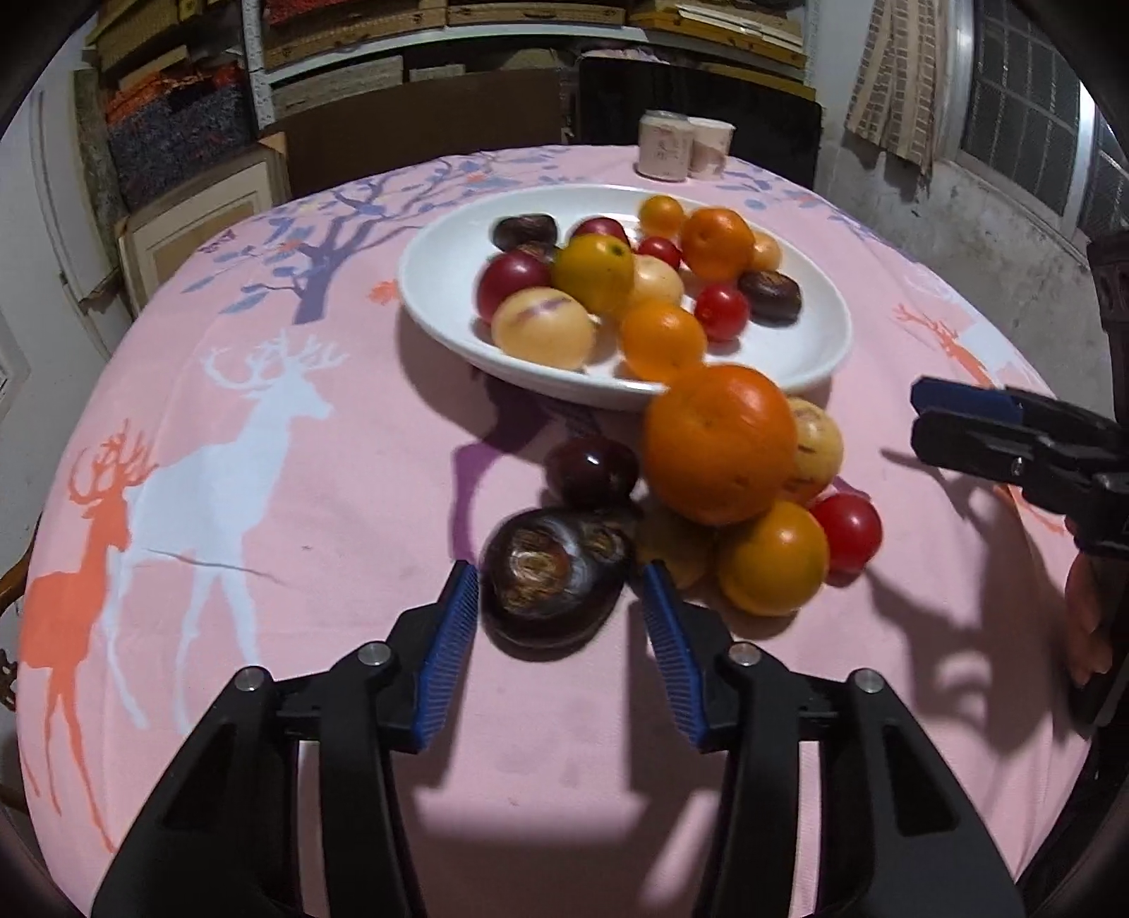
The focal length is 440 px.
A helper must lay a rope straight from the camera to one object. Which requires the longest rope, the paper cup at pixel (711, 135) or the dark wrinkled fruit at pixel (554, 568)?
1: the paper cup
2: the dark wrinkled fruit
1
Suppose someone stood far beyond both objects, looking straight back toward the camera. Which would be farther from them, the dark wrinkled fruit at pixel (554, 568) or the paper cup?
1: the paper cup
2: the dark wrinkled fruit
2
